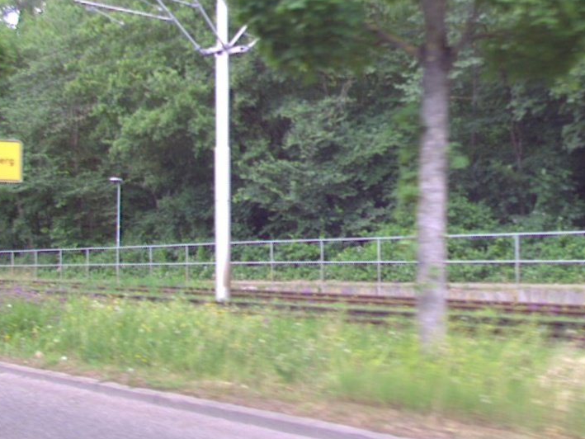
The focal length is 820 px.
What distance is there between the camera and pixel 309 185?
2588 cm

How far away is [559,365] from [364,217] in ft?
63.6

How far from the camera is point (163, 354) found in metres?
8.93

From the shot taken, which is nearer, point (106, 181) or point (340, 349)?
point (340, 349)

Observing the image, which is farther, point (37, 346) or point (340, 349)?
point (37, 346)

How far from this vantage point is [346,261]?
82.8 ft

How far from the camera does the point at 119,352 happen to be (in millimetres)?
9371

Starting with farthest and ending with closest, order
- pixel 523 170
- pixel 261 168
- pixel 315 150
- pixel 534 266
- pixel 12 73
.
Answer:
pixel 261 168, pixel 315 150, pixel 523 170, pixel 534 266, pixel 12 73

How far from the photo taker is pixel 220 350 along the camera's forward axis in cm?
855

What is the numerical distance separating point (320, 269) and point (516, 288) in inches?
293

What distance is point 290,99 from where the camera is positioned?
29.0m

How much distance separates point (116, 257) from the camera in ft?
114

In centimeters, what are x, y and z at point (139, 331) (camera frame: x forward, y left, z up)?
(980, 178, -128)

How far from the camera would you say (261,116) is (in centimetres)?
3015

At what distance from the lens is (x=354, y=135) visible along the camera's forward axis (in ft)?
87.5

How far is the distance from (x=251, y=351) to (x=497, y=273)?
13772 mm

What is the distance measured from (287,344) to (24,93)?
35.4 meters

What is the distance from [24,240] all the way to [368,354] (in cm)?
3677

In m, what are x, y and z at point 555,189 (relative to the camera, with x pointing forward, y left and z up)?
(21.58, -7.07, 0.78)

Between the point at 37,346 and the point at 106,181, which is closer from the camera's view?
the point at 37,346

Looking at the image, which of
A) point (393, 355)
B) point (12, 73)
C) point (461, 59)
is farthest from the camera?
point (12, 73)

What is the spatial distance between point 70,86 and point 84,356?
2937cm

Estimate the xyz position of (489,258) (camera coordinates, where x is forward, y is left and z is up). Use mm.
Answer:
(21957, -5364, -1036)
